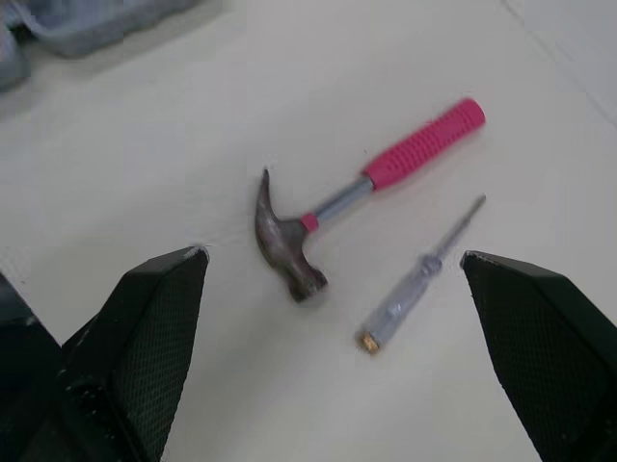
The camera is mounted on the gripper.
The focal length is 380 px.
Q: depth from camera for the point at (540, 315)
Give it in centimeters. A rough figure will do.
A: About 7 centimeters.
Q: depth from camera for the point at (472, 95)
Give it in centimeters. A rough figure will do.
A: About 27 centimeters.
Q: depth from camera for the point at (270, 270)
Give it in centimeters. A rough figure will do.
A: About 21 centimeters.
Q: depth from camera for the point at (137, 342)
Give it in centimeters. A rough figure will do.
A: About 6 centimeters.
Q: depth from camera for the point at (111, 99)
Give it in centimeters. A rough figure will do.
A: About 21 centimeters.
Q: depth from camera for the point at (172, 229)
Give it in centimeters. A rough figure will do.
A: About 21 centimeters.
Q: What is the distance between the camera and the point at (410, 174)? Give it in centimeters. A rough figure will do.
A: About 23 centimeters.
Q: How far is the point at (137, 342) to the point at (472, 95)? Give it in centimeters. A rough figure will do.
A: About 28 centimeters.
